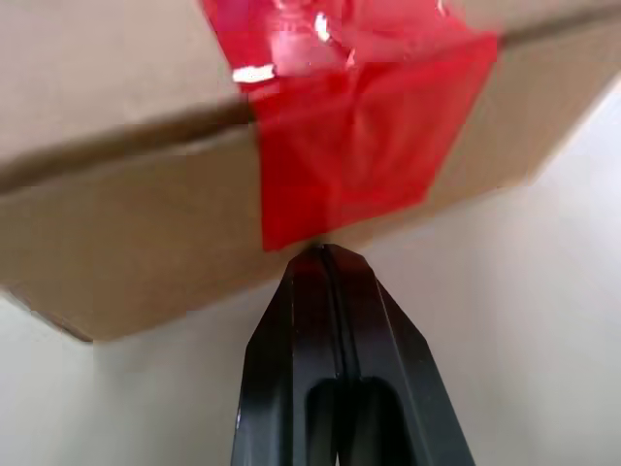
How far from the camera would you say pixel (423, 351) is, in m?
0.062

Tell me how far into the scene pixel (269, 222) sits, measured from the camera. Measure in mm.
74

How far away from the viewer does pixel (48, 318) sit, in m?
0.072

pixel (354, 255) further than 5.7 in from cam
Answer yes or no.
No.

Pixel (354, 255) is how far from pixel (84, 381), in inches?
2.7

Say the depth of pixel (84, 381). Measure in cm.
8.8

